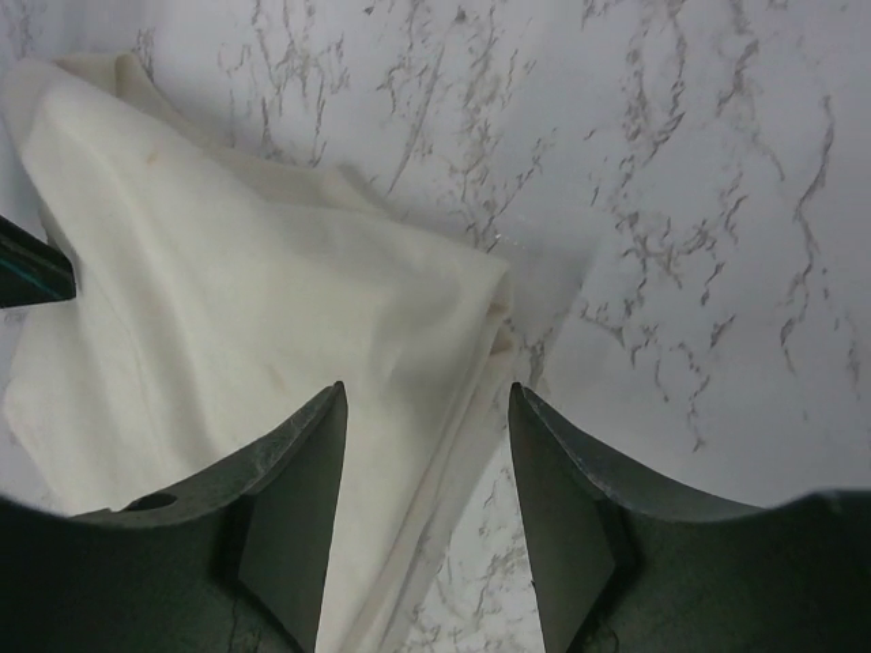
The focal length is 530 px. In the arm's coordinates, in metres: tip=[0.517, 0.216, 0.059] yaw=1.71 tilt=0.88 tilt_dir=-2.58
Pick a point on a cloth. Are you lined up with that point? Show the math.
Cloth: pixel (247, 282)
Where the gripper would land if lowered straight down: (469, 383)
Offset right in the picture ≈ -0.084 m
Offset up in the picture ≈ 0.035 m
Picture right, in the arm's axes = (cos(yaw), sin(yaw)) = (cos(1.71), sin(1.71)) = (-0.139, 0.990)
Picture up, in the arm's axes = (-sin(yaw), cos(yaw)) = (-0.990, -0.139)
Move = offset right × picture right + offset up × picture up = -0.084 × (-0.139, 0.990) + 0.035 × (-0.990, -0.139) = (-0.023, -0.088) m
Target = tip + move = (0.517, 0.216) + (-0.023, -0.088) = (0.494, 0.128) m
Length of the move = √((-0.023)² + (-0.088)²) = 0.091 m
Lined up (within 0.02 m)? 0.091 ≥ 0.02, so no
